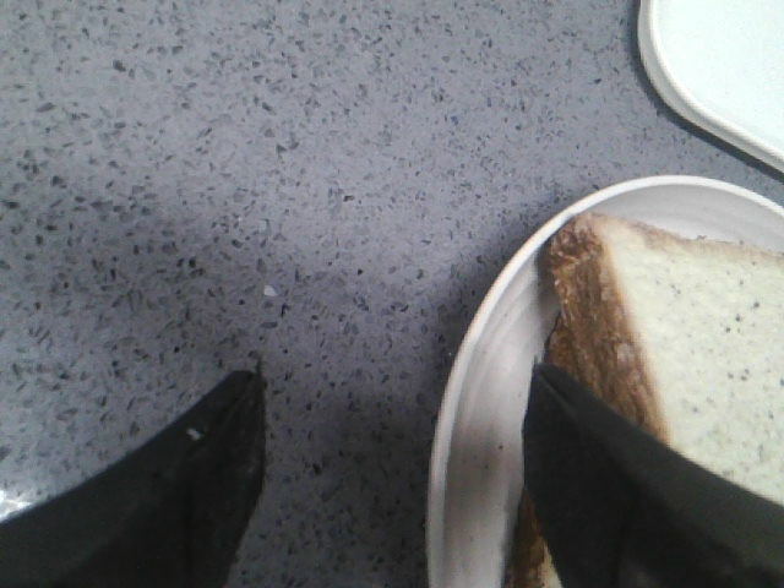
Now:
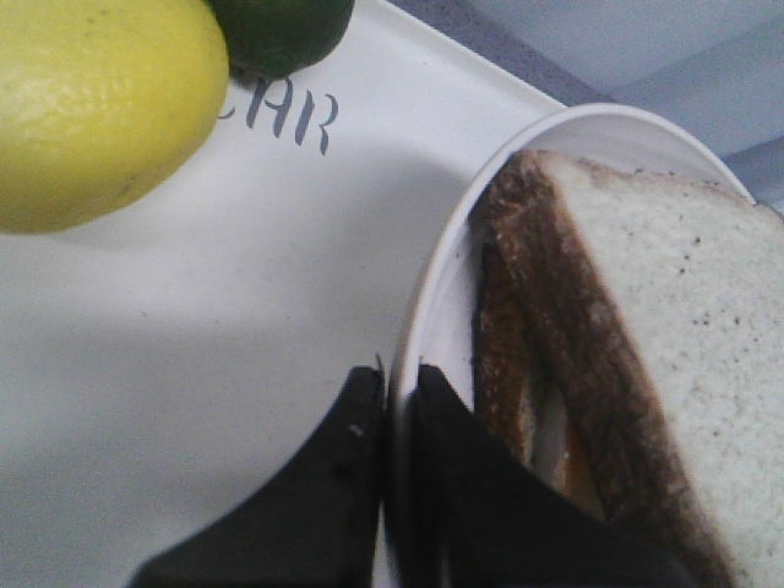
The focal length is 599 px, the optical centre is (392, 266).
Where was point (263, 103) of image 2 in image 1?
out of view
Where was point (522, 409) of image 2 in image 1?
out of view
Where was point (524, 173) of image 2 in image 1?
moved
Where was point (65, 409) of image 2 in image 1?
out of view
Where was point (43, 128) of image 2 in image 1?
out of view
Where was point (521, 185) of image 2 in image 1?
moved
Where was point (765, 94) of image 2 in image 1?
out of view
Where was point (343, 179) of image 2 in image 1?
out of view
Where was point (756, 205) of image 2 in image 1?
out of view
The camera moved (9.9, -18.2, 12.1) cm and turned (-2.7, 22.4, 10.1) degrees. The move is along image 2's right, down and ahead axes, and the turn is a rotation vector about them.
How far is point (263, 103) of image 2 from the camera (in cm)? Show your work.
Same point in image 1: out of view, so can't triangulate
Depth by eye: about 23.5 cm
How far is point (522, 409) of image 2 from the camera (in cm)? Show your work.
Same point in image 1: out of view, so can't triangulate
Depth by eye: about 13.3 cm
